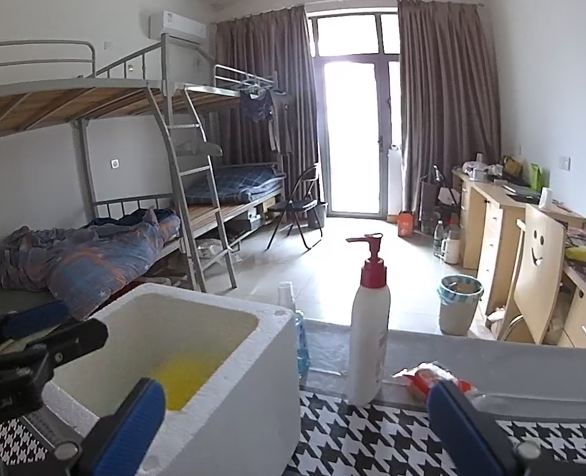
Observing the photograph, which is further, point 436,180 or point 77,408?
point 436,180

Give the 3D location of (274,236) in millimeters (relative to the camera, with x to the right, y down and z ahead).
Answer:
(-191, -18, 3421)

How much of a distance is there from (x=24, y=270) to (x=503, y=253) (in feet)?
8.642

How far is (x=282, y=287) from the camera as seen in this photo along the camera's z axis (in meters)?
0.374

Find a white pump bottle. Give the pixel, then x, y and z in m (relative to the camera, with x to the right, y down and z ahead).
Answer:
[368,331], at (0.075, 0.093, 0.310)

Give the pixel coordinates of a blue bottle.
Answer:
[302,344]

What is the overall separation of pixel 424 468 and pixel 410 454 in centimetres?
2.3

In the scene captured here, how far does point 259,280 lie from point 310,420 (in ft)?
7.014

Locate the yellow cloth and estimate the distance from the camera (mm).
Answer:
(182, 379), 269 mm

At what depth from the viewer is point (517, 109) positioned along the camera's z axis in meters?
2.335

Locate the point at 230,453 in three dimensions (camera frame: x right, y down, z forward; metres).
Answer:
(-0.040, 0.132, 0.168)

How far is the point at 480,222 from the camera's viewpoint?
7.256 ft

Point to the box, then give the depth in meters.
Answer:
[243, 432], 0.182 meters

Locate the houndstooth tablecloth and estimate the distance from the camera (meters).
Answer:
[376, 448], 0.277 meters

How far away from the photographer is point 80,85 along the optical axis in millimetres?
1227

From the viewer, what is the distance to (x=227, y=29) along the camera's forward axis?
3604mm

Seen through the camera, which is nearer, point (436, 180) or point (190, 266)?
point (190, 266)

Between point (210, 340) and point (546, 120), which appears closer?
point (210, 340)

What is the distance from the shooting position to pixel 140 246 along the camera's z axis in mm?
1523

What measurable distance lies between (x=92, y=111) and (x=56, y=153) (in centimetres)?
42.8

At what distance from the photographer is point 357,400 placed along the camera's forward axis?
0.335 meters

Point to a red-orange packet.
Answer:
(434, 379)

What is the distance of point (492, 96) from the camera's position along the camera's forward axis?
286.5cm
